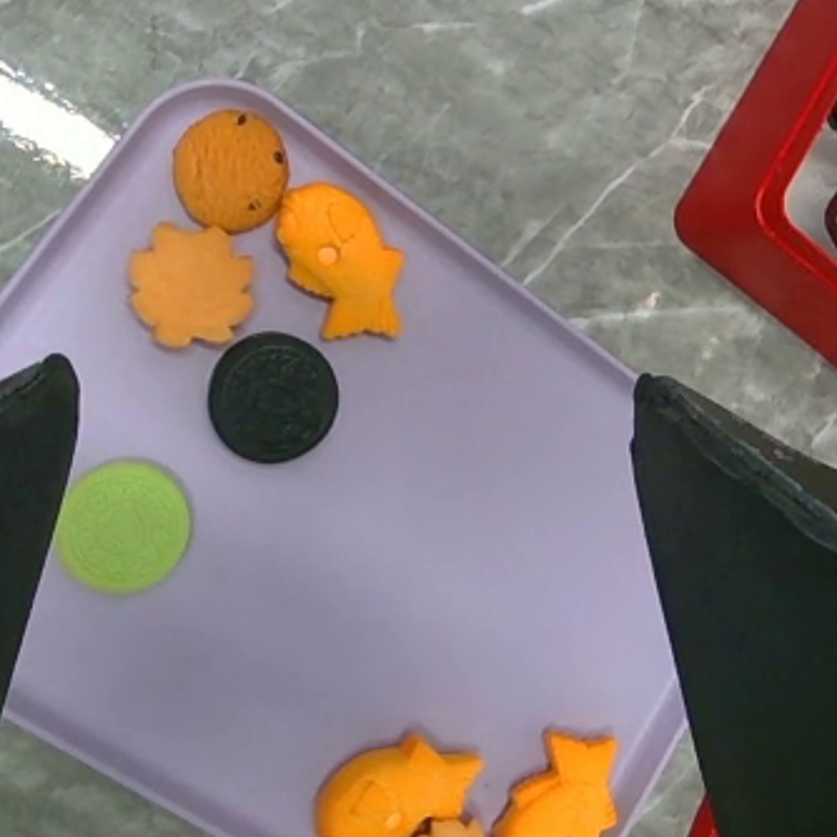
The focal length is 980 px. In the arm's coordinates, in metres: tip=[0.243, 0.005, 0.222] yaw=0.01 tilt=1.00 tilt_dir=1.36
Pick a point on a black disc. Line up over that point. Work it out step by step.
Black disc: at (274, 387)
Spot straight below the gripper: (187, 370)
Offset right in the picture ~ 0.029 m
Offset up in the picture ~ -0.005 m
Picture right, in the arm's axes = (cos(yaw), sin(yaw)) = (cos(0.01), sin(0.01)) = (1.000, 0.010)
Picture up, in the arm's axes = (-sin(yaw), cos(yaw)) = (-0.010, 1.000)
Move = offset right * picture right + offset up * picture up = 0.029 * (1.000, 0.010) + (-0.005) * (-0.010, 1.000) = (0.029, -0.005) m
Goal = tip + move = (0.243, 0.005) + (0.029, -0.005) = (0.272, 0.000) m
Length of the move = sqrt(0.029**2 + (-0.005)**2) = 0.029 m
Lined up to begin with (within 0.02 m)? 0.029 >= 0.02, so no
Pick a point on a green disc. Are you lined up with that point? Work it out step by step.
Green disc: at (124, 530)
Spot straight below the gripper: (187, 370)
Offset right in the picture ~ -0.021 m
Offset up in the picture ~ -0.054 m
Picture right, in the arm's axes = (cos(yaw), sin(yaw)) = (cos(0.01), sin(0.01)) = (1.000, 0.010)
Picture up, in the arm's axes = (-sin(yaw), cos(yaw)) = (-0.010, 1.000)
Move = offset right * picture right + offset up * picture up = -0.021 * (1.000, 0.010) + (-0.054) * (-0.010, 1.000) = (-0.020, -0.054) m
Goal = tip + move = (0.243, 0.005) + (-0.020, -0.054) = (0.223, -0.049) m
Length of the move = sqrt((-0.020)**2 + (-0.054)**2) = 0.058 m
Lined up (within 0.02 m)? 0.058 >= 0.02, so no
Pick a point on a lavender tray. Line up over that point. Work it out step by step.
Lavender tray: at (434, 575)
Spot straight below the gripper: (187, 370)
Offset right in the picture ~ 0.093 m
Offset up in the picture ~ -0.077 m
Picture right, in the arm's axes = (cos(yaw), sin(yaw)) = (cos(0.01), sin(0.01)) = (1.000, 0.010)
Picture up, in the arm's axes = (-sin(yaw), cos(yaw)) = (-0.010, 1.000)
Move = offset right * picture right + offset up * picture up = 0.093 * (1.000, 0.010) + (-0.077) * (-0.010, 1.000) = (0.094, -0.076) m
Goal = tip + move = (0.243, 0.005) + (0.094, -0.076) = (0.337, -0.071) m
Length of the move = sqrt(0.094**2 + (-0.076)**2) = 0.121 m
Lined up to begin with (within 0.02 m)? 0.121 >= 0.02, so no
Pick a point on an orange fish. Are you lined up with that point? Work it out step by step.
Orange fish: at (339, 261)
Spot straight below the gripper: (187, 370)
Offset right in the picture ~ 0.050 m
Offset up in the picture ~ 0.038 m
Picture right, in the arm's axes = (cos(yaw), sin(yaw)) = (cos(0.01), sin(0.01)) = (1.000, 0.010)
Picture up, in the arm's axes = (-sin(yaw), cos(yaw)) = (-0.010, 1.000)
Move = offset right * picture right + offset up * picture up = 0.050 * (1.000, 0.010) + 0.038 * (-0.010, 1.000) = (0.050, 0.038) m
Goal = tip + move = (0.243, 0.005) + (0.050, 0.038) = (0.293, 0.043) m
Length of the move = sqrt(0.050**2 + 0.038**2) = 0.063 m
Lined up (within 0.02 m)? 0.063 >= 0.02, so no
